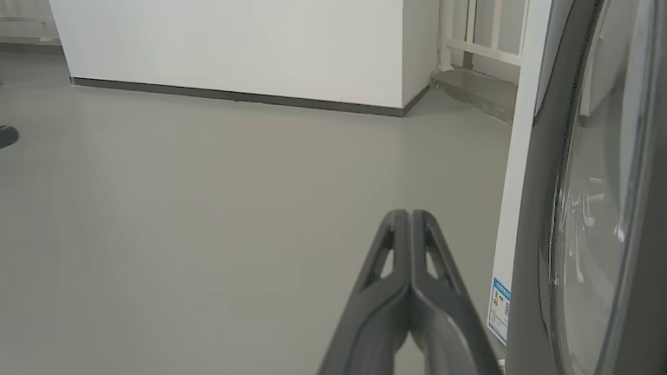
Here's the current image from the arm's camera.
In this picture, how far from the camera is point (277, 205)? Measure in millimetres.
That's 1121 millimetres.

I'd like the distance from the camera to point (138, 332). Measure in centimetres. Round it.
Depth: 75 centimetres.

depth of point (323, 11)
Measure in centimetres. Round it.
The camera is 167 centimetres from point (323, 11).

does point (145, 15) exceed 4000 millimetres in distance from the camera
no

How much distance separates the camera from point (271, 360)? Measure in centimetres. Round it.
Estimated at 68 centimetres.

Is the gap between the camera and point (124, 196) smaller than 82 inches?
yes

